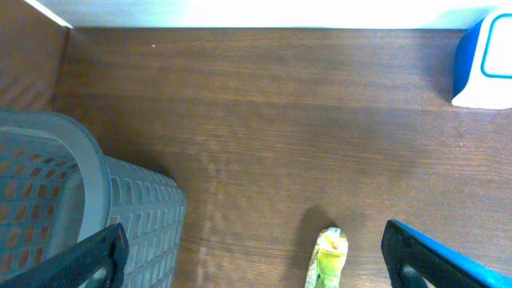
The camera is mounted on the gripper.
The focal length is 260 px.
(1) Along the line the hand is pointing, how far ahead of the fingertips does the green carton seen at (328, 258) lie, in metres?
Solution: 0.201 metres
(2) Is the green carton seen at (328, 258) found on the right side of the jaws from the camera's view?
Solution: Yes
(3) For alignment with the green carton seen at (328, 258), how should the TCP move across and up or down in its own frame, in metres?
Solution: Right by 0.106 metres, down by 0.248 metres
